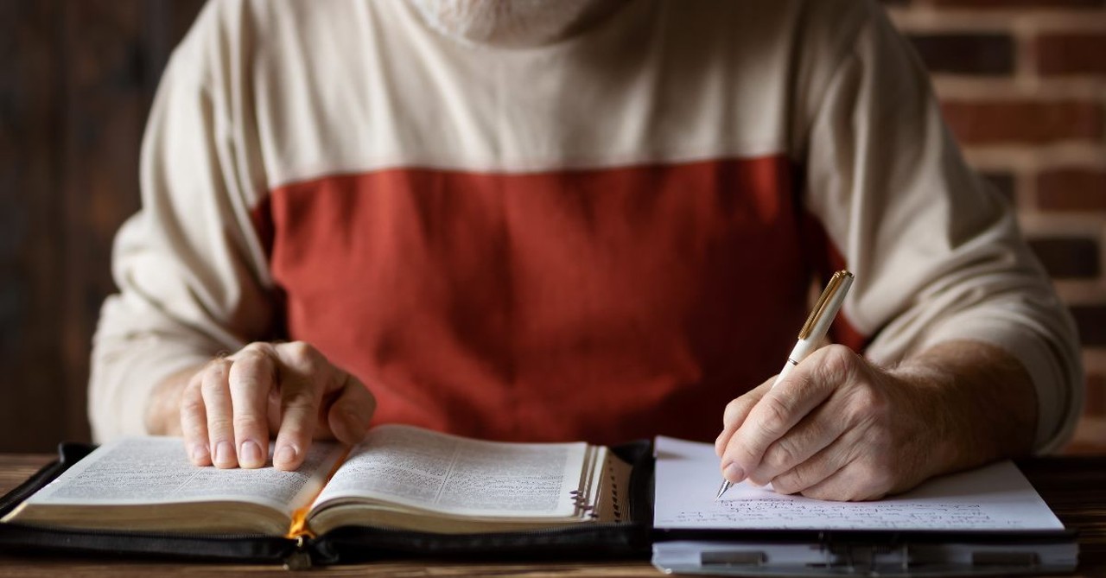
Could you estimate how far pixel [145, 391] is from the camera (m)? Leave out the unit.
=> 1.110
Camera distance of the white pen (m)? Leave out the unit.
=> 0.883
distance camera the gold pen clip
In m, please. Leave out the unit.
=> 0.878
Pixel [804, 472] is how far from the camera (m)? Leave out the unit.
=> 0.868
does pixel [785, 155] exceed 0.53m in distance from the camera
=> Yes.
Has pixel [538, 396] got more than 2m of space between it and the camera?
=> No.
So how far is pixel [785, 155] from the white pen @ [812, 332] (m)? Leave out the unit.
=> 0.312
